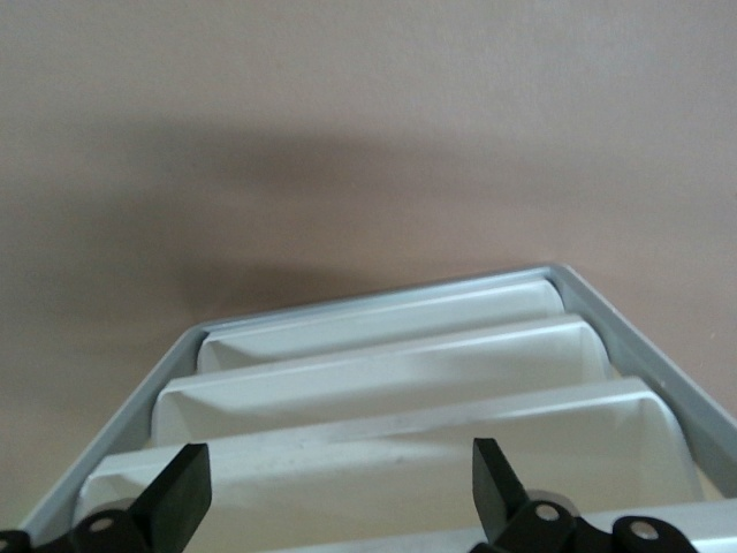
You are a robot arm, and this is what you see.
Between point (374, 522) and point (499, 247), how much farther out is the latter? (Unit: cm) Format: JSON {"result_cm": 11.2}
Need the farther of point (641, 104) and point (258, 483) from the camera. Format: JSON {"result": "point (641, 104)"}
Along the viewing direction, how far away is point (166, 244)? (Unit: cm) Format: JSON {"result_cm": 31.9}
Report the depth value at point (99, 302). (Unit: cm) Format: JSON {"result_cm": 33.8}
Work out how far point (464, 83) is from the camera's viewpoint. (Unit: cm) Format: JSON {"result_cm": 27.3}
